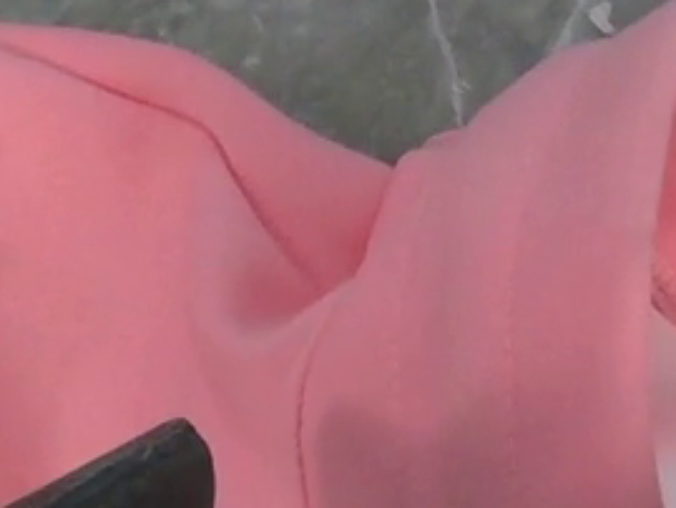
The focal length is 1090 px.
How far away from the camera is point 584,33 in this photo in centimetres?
32.6

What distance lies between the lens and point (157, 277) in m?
0.233

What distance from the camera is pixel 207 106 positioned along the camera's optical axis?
25.5cm

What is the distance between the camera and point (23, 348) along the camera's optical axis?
0.768 ft

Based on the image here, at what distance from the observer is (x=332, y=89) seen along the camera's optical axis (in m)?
0.322

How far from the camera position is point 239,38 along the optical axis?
32.3 centimetres

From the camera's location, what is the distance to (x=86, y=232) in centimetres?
23.8

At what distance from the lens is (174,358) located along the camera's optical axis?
22.4cm

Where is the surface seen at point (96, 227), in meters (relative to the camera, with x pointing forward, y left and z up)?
(0.238, 0.049, 0.005)
